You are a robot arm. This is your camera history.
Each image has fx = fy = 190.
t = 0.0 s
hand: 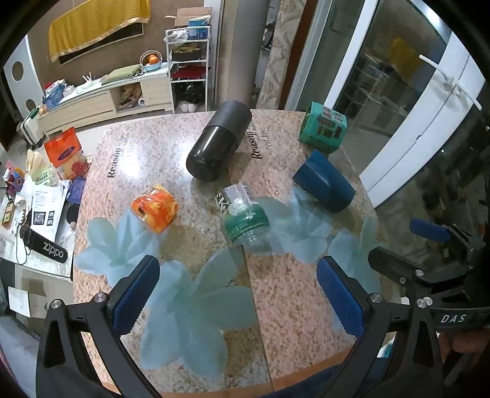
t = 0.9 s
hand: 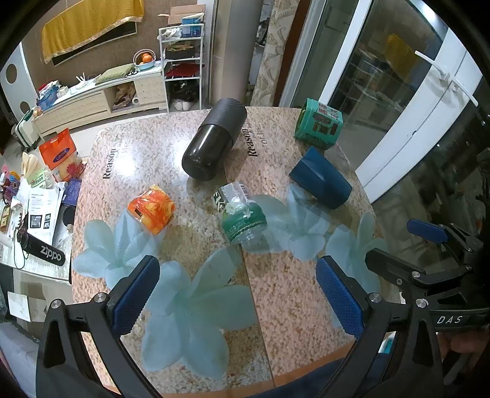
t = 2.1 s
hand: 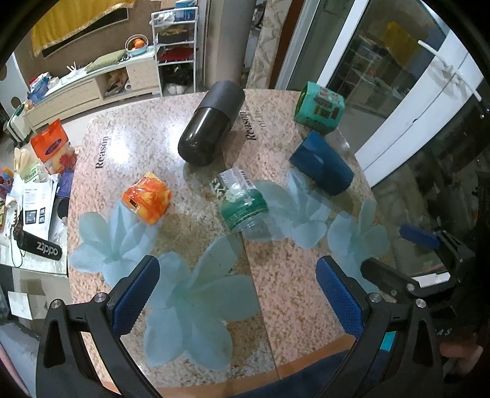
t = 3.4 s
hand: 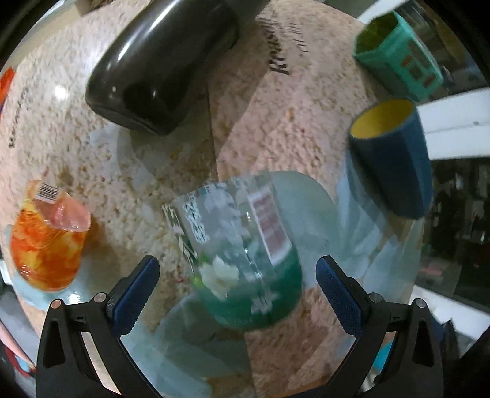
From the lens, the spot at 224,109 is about 13.1cm away.
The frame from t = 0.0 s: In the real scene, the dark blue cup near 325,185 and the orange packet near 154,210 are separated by 28.1cm, point to point.
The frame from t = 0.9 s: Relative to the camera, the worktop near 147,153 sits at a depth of 36.0cm.
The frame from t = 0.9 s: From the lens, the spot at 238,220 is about 25.1cm away.
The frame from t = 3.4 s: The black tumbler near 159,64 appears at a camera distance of 6.6cm.
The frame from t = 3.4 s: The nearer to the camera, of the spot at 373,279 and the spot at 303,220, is the spot at 303,220.
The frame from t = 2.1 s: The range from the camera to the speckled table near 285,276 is 27.4cm.
